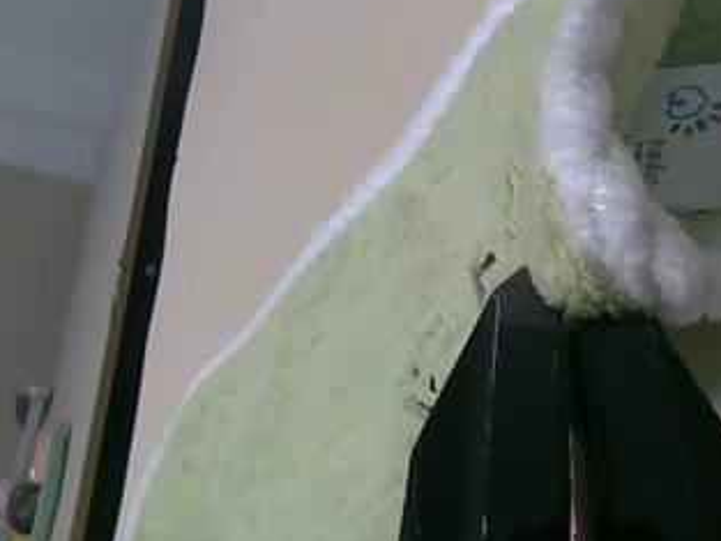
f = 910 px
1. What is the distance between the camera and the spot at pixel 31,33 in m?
1.983 metres
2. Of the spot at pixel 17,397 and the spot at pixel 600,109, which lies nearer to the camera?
the spot at pixel 600,109
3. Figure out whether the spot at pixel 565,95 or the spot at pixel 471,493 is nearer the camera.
the spot at pixel 471,493
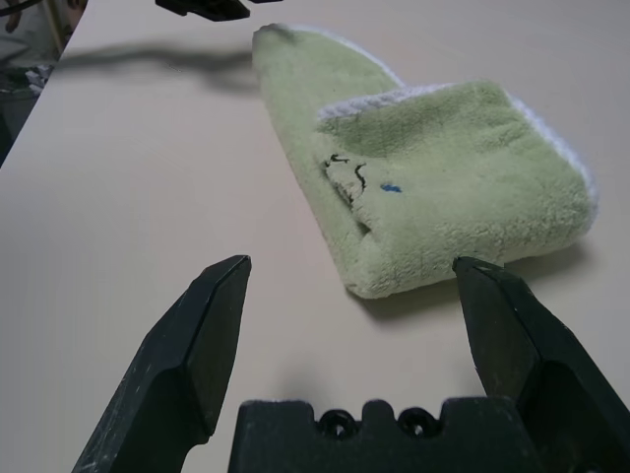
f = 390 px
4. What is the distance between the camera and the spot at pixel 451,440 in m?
0.060 metres
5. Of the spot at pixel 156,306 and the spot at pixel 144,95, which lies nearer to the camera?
the spot at pixel 156,306
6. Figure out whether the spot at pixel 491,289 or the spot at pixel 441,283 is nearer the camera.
the spot at pixel 491,289
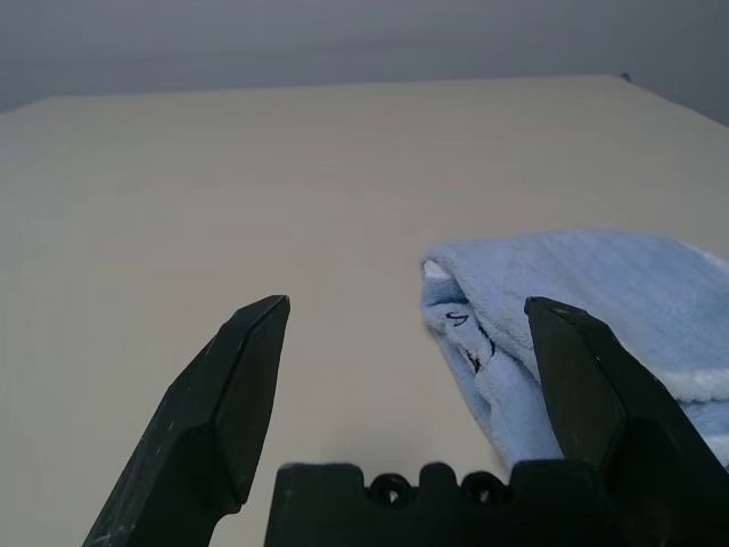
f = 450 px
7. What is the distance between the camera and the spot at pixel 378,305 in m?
0.284 metres
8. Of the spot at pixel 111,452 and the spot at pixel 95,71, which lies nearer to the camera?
the spot at pixel 111,452
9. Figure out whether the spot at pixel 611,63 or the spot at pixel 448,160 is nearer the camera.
the spot at pixel 448,160
